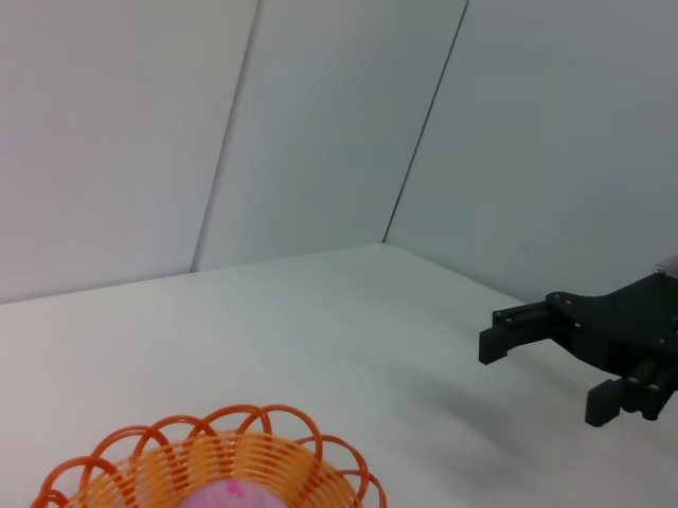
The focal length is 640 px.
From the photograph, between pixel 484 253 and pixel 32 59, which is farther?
pixel 484 253

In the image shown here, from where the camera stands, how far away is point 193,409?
396 millimetres

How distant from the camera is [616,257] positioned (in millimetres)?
803

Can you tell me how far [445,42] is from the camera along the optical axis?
83.6 centimetres

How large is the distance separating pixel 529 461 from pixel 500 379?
130mm

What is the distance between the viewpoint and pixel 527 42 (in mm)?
823

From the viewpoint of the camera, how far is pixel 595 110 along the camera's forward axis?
2.603ft

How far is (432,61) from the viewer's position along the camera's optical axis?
0.827 m

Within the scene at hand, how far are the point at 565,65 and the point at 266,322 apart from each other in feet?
1.704

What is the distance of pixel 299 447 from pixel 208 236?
11.87 inches

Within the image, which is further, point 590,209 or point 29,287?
point 590,209

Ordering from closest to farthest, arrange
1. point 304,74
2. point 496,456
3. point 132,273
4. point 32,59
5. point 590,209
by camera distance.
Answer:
point 32,59, point 496,456, point 132,273, point 304,74, point 590,209

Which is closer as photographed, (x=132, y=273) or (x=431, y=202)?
(x=132, y=273)

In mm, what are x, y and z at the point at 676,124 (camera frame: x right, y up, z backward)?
(399, 154, -755)

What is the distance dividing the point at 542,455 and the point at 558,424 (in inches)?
2.60

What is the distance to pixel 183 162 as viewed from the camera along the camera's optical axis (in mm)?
530

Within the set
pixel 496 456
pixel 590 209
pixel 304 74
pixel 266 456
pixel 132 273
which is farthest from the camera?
pixel 590 209

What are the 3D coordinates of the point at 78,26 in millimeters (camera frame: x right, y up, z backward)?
(-158, 144, -408)

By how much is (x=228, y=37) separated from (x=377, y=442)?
330 mm

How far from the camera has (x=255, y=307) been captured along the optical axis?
1.872ft

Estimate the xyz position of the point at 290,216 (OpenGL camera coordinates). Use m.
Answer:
(-0.044, 0.044, -0.695)

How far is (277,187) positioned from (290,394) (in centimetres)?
26.5

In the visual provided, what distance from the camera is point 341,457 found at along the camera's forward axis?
0.395 metres
